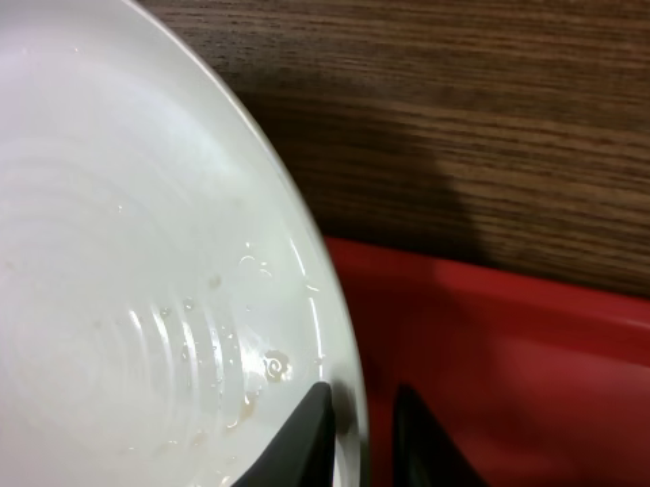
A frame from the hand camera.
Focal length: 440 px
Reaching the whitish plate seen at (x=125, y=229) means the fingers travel 5.8 cm to the left, 2.9 cm up and 2.7 cm forward.
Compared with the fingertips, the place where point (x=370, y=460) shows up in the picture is lower.
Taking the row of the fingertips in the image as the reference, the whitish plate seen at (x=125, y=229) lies above it.
